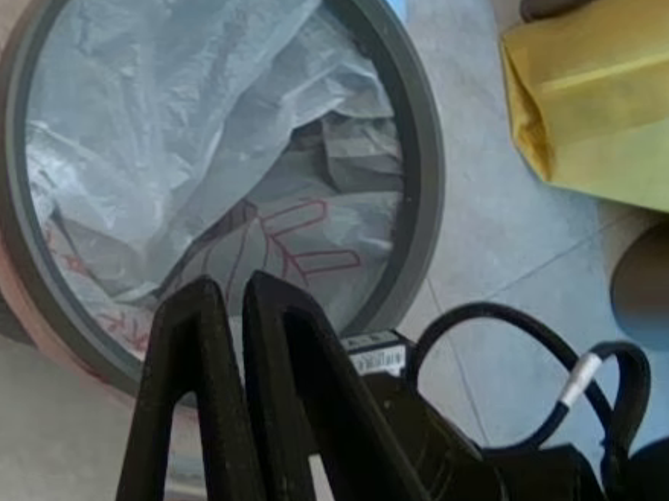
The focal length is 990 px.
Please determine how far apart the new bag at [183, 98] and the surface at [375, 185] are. I'd say 123 mm.
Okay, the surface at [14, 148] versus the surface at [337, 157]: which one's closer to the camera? Going with the surface at [14, 148].
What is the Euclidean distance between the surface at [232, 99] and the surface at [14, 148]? approx 156 mm
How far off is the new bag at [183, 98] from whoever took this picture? 534 mm from the camera.
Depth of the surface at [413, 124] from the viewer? I'd estimate 564 mm.
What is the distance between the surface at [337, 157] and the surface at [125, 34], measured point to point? Approximately 152 mm.
